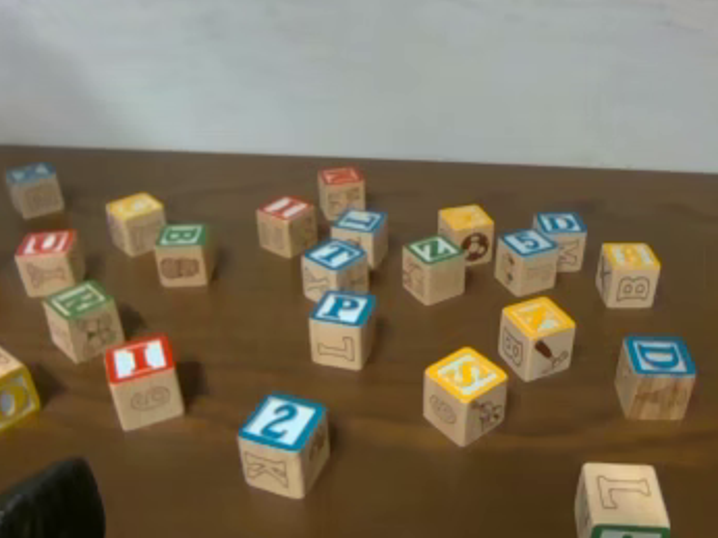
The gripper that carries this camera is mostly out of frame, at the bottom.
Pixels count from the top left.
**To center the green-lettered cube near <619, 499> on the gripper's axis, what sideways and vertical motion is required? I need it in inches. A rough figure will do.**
right 3 / down 5

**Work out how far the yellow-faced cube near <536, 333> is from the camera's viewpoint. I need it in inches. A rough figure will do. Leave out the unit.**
14

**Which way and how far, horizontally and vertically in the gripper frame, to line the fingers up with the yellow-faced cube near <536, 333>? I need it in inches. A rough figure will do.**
right 2 / down 4

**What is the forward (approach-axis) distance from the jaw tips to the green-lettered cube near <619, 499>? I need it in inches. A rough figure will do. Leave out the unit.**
5

